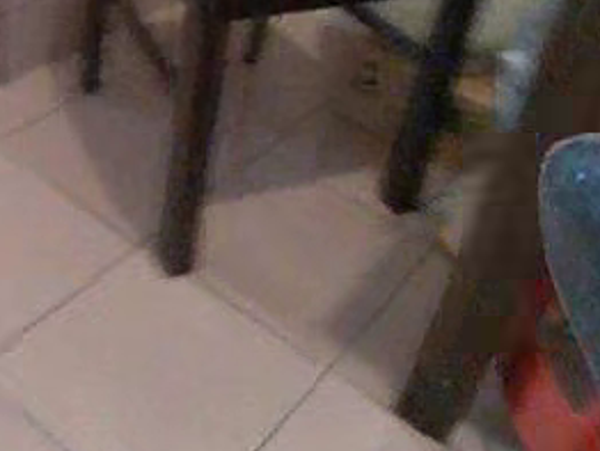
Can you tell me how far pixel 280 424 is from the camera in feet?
3.214

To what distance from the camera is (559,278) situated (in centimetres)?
10.4

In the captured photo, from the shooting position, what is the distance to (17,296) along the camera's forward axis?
3.329 ft

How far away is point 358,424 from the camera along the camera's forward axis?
1.000 m

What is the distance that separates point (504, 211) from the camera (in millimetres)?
830

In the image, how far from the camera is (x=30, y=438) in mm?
910

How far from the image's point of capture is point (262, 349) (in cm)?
103.9

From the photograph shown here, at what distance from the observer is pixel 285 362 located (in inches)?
40.70

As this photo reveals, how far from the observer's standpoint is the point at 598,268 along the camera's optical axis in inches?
3.72

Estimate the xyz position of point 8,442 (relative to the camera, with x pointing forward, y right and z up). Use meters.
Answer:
(0.902, -0.282, -0.209)
